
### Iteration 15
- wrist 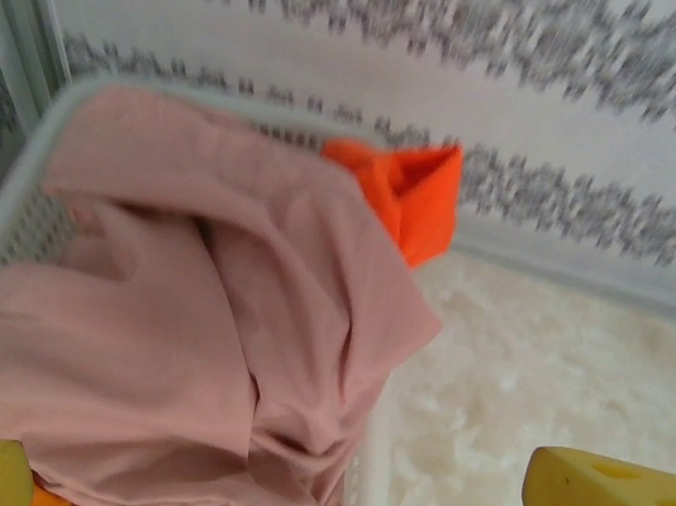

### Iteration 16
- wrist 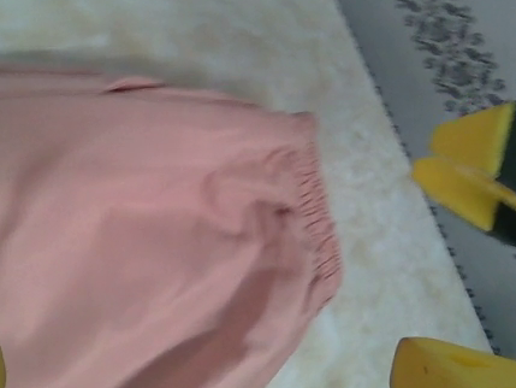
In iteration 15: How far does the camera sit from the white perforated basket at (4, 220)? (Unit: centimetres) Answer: 31.5 centimeters

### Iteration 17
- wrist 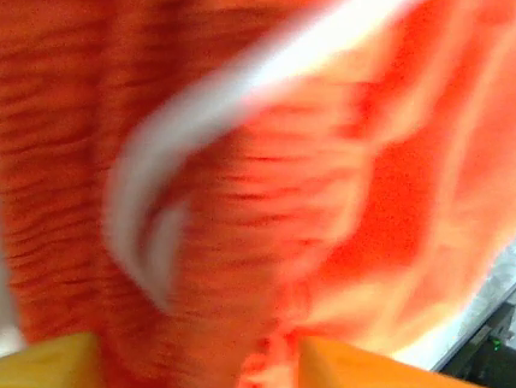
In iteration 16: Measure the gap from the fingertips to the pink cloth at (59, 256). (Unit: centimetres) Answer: 16.6 centimeters
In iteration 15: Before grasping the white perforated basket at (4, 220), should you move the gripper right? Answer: nope
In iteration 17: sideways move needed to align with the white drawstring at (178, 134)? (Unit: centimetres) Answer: left 0.3 centimeters
